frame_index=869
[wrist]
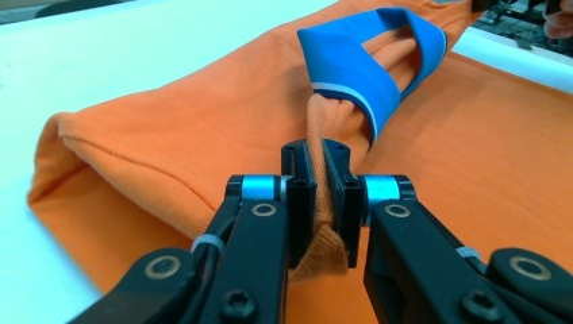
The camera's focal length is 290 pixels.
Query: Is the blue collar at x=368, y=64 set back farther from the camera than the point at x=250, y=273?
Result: yes
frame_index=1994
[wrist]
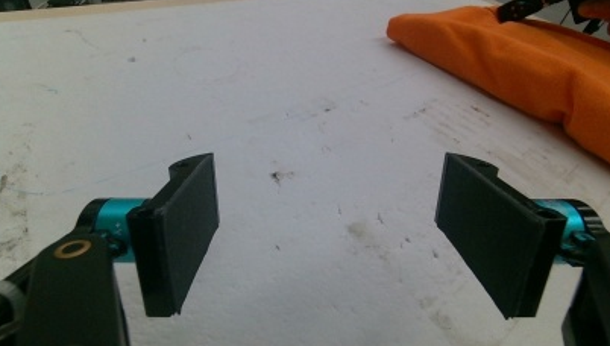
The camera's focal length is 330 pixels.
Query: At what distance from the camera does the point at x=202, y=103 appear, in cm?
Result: The point at x=202, y=103 appears at a camera distance of 21.5 cm.
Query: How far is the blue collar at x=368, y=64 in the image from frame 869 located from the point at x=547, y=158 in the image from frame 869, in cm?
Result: distance from the blue collar at x=368, y=64 in the image from frame 869 to the point at x=547, y=158 in the image from frame 869 is roughly 18.5 cm
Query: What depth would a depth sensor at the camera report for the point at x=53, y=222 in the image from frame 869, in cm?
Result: The z-distance from the camera to the point at x=53, y=222 in the image from frame 869 is 14.8 cm.
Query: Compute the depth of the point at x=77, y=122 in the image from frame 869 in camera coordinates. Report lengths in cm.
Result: The point at x=77, y=122 in the image from frame 869 lies at roughly 13.7 cm from the camera.
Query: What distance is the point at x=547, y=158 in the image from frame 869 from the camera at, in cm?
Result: Judging by eye, the point at x=547, y=158 in the image from frame 869 is 24.3 cm from the camera.
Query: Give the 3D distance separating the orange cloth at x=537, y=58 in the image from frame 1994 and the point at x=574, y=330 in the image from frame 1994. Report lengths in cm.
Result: The distance from the orange cloth at x=537, y=58 in the image from frame 1994 to the point at x=574, y=330 in the image from frame 1994 is 24.9 cm.
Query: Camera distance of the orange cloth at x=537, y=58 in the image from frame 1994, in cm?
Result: The orange cloth at x=537, y=58 in the image from frame 1994 has a depth from the camera of 25.1 cm.
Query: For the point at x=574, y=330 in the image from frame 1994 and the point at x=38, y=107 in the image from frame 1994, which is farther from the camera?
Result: Of the point at x=574, y=330 in the image from frame 1994 and the point at x=38, y=107 in the image from frame 1994, the one with the larger depth is the point at x=38, y=107 in the image from frame 1994.
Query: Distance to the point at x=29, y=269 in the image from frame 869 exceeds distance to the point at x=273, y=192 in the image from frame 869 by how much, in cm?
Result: The point at x=29, y=269 in the image from frame 869 is more remote from the camera than the point at x=273, y=192 in the image from frame 869 by 4.3 cm.
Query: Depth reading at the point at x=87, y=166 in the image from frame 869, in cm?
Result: The point at x=87, y=166 in the image from frame 869 lies at roughly 17.1 cm from the camera.
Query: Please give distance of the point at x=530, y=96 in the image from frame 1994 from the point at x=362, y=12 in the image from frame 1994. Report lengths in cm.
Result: Going straight from the point at x=530, y=96 in the image from frame 1994 to the point at x=362, y=12 in the image from frame 1994 covers 21.3 cm.
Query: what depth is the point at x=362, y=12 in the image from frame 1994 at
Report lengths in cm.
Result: The camera is separated from the point at x=362, y=12 in the image from frame 1994 by 38.6 cm.
